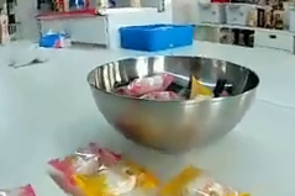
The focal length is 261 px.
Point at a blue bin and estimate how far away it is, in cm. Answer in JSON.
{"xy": [156, 36], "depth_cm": 95.5}
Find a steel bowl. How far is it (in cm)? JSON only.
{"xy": [172, 123], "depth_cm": 22.8}
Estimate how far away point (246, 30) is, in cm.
244.5
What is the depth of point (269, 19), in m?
2.26
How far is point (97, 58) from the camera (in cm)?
87.4
